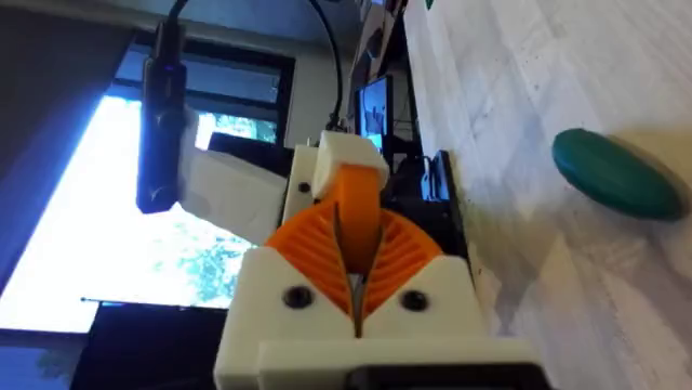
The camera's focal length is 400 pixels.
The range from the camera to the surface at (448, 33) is 1.8ft.
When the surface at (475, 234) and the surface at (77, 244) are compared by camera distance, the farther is the surface at (77, 244).
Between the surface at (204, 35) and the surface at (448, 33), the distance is 10.2ft.
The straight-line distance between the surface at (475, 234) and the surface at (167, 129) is 1.0ft.
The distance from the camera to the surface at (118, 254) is 8.2ft.
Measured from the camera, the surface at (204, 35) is 10.5ft away.
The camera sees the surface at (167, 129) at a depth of 1.0ft.
